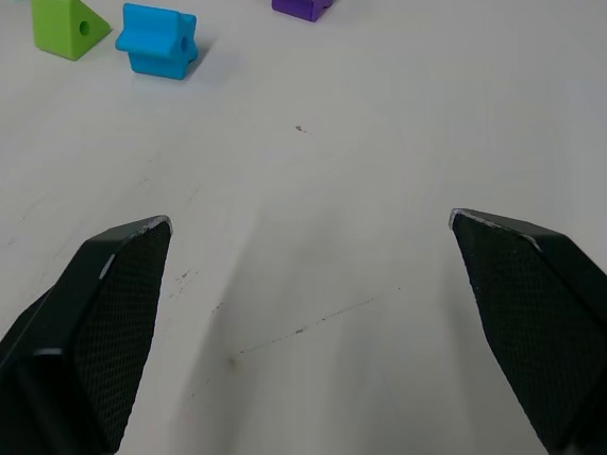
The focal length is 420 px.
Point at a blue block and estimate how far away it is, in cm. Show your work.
Pixel: (157, 39)
Edges: (119, 35), (196, 48)
Apparent size = √((196 − 119)² + (48 − 35)²) = 78 px
Actual size ≈ 3.7 cm
Distance from the camera = focal length × actual size / apparent size = 420 × 3.7 / 78 = 19.9 cm
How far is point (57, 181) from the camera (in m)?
0.175
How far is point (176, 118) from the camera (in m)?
0.195
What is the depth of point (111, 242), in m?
0.074
